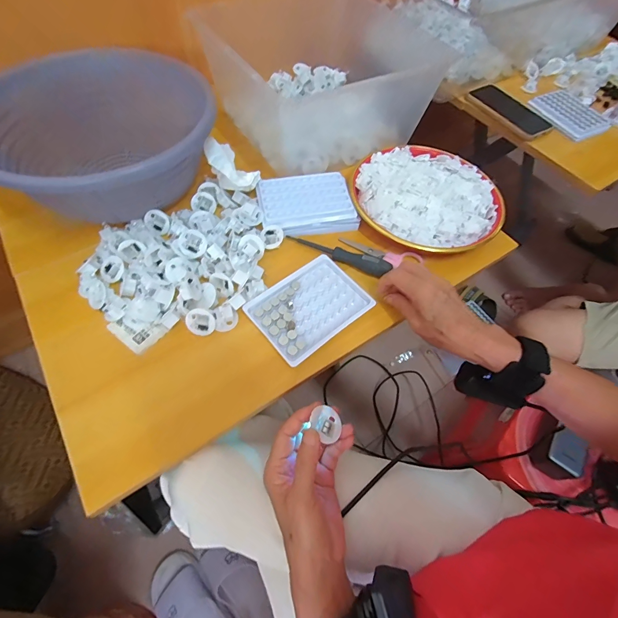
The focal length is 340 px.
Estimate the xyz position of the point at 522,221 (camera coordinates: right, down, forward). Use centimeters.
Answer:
(71.0, -29.2, 112.7)

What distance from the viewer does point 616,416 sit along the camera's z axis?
30.0 centimetres

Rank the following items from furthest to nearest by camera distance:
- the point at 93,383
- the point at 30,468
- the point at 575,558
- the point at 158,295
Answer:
1. the point at 30,468
2. the point at 158,295
3. the point at 93,383
4. the point at 575,558

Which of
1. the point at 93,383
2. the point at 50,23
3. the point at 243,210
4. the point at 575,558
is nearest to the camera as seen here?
the point at 575,558

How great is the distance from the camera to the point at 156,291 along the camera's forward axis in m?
0.384

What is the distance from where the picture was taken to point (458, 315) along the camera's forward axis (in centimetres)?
35.0

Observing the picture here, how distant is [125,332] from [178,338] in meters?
0.059

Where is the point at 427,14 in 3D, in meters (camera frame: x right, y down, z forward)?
(0.252, -0.626, 0.721)

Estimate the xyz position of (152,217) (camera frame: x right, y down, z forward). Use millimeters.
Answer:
(-205, -120, 445)

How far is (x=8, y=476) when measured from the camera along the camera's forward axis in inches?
24.35

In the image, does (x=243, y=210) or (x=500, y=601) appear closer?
(x=500, y=601)

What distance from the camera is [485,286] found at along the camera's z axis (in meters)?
1.069

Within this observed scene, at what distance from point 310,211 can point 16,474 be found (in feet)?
2.371

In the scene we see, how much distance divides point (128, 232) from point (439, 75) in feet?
1.740

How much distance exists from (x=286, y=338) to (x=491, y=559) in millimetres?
270

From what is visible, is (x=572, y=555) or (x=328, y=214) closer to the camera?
(x=572, y=555)

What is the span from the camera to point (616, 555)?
0.744 feet

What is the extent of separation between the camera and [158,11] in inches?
21.16

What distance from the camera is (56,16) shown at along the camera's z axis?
1.621 ft

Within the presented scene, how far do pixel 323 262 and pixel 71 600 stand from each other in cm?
72.2

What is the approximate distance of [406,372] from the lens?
86.8 centimetres

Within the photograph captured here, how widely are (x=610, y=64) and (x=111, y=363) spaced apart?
1155mm

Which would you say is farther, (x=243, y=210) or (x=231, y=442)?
(x=243, y=210)
